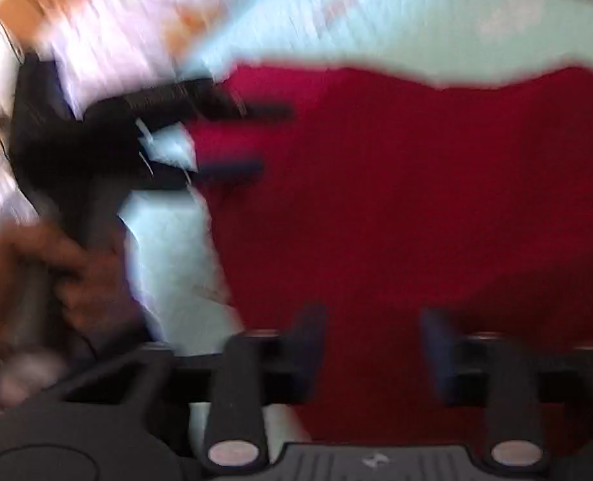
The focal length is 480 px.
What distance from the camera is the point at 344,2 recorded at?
473 mm

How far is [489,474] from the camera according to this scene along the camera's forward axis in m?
0.05

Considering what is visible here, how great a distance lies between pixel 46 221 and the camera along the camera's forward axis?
0.23 m

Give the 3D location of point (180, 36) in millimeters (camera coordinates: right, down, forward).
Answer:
(-246, -401, 890)

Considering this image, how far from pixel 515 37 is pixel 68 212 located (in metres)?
0.27

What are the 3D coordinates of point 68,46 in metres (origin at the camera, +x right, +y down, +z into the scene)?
(-0.483, -0.376, 0.849)

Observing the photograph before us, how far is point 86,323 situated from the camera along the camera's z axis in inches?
8.66

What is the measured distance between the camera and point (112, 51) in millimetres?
851

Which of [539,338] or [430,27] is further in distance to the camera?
[430,27]

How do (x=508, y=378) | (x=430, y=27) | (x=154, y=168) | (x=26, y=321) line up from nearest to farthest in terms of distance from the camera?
1. (x=508, y=378)
2. (x=26, y=321)
3. (x=154, y=168)
4. (x=430, y=27)

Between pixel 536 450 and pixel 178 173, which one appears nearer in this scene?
pixel 536 450

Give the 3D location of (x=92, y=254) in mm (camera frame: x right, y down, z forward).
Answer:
(-103, 8, 227)

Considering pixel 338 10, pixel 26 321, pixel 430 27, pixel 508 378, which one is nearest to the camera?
pixel 508 378

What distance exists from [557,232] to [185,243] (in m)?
0.26

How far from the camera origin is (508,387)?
0.242 ft

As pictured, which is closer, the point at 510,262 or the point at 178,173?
the point at 510,262

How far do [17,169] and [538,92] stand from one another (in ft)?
0.82

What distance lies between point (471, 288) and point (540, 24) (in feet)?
0.61

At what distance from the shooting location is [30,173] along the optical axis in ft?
0.74

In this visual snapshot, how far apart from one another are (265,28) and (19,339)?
51.8 cm

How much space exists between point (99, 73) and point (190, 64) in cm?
24.5

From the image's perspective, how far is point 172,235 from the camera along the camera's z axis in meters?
0.37

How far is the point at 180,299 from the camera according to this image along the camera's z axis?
0.976ft
